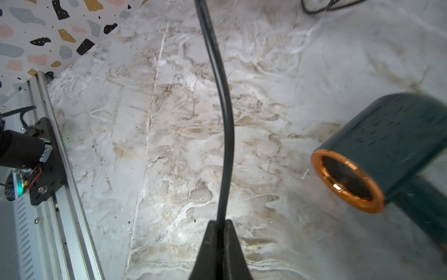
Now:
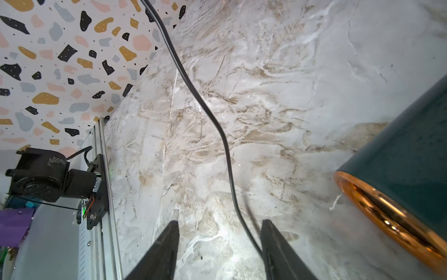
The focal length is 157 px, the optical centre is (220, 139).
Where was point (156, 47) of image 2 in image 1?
[129, 6]
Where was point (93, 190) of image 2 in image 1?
[41, 160]
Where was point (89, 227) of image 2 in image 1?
[34, 203]
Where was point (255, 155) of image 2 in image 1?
[247, 137]
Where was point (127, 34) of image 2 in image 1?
out of view
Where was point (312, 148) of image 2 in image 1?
[292, 135]
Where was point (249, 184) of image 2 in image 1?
[241, 159]
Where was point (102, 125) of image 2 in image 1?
[43, 82]
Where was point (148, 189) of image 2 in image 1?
[127, 161]
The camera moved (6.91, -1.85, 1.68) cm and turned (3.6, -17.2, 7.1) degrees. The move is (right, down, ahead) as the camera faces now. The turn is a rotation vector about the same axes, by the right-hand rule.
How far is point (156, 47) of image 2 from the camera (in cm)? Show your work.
Match in image 1: (129, 6)
Lens distortion: small, but non-square pixels can throw off triangulation
Depth ≈ 60.8 cm
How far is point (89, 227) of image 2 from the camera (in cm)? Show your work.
Match in image 1: (34, 203)
Lens distortion: small, but non-square pixels can throw off triangulation
Depth ≈ 35.7 cm
